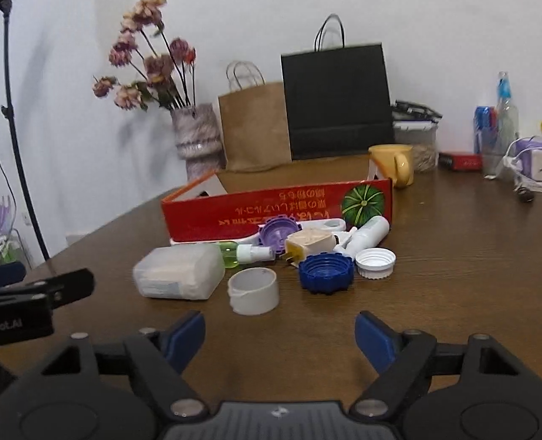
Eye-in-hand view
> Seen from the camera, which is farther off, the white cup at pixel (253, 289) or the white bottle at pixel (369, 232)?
the white bottle
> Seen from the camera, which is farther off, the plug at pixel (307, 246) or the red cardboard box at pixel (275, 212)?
the red cardboard box
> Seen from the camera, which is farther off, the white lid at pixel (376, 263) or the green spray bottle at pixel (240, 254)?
the green spray bottle
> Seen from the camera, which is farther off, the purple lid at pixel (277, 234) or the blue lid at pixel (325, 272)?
the purple lid
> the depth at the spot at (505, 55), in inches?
23.7 in
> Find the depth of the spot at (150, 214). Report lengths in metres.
0.707 m
